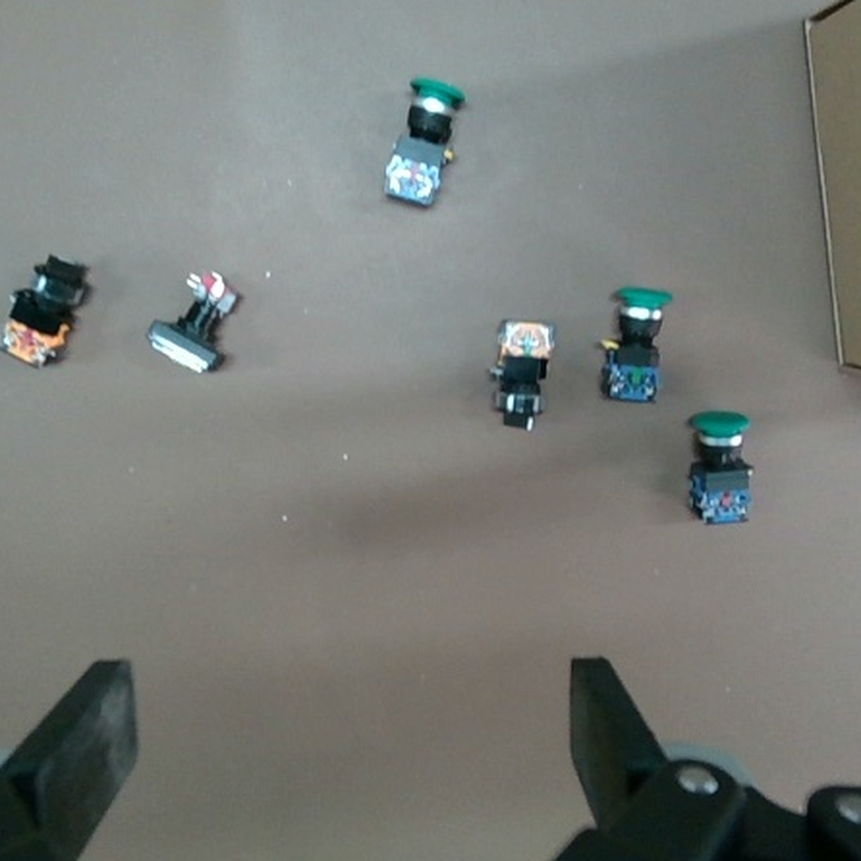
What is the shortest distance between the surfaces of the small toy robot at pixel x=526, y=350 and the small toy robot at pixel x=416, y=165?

9 cm

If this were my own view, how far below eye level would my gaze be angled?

78 degrees

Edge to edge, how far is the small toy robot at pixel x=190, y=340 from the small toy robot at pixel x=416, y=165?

13 cm

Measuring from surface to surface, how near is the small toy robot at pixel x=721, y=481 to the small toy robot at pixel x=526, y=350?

11 cm

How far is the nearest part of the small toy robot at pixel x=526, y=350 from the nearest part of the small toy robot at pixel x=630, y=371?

3 cm

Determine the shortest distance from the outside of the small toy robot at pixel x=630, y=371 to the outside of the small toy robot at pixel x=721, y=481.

3 cm

